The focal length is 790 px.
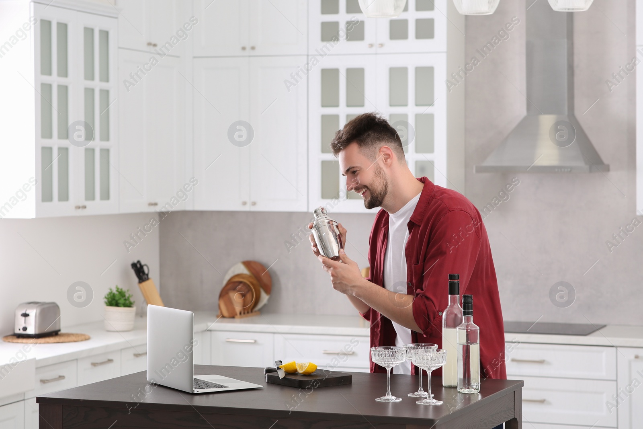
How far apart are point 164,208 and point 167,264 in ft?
2.37

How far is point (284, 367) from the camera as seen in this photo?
2.21 m

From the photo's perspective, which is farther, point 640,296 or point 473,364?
point 640,296

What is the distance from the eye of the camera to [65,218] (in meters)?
4.19

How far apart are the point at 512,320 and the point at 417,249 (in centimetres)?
217

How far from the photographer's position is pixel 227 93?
4445mm

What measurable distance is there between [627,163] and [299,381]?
2.79 metres

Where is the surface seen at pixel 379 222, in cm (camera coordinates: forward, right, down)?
(271, 20, 3)

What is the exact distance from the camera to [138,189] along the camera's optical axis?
4230 millimetres

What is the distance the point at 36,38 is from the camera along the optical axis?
3559 millimetres

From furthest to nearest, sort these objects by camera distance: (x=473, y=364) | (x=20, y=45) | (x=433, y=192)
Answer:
(x=20, y=45) > (x=433, y=192) > (x=473, y=364)

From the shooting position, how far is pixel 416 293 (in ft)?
7.76

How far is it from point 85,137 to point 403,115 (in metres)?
1.62

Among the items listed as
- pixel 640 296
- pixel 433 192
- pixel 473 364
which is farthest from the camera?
pixel 640 296

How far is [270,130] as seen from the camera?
4398 mm

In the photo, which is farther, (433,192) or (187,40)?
(187,40)

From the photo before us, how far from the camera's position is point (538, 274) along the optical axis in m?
4.38

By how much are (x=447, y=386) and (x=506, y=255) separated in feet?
8.08

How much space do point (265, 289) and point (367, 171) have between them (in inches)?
93.5

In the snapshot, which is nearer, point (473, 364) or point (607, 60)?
point (473, 364)

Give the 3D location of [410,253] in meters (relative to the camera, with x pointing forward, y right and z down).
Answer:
(2.45, 0.28, 0.12)

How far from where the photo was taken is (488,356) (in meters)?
2.31

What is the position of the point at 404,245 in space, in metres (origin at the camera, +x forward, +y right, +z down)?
(2.50, 0.26, 0.10)
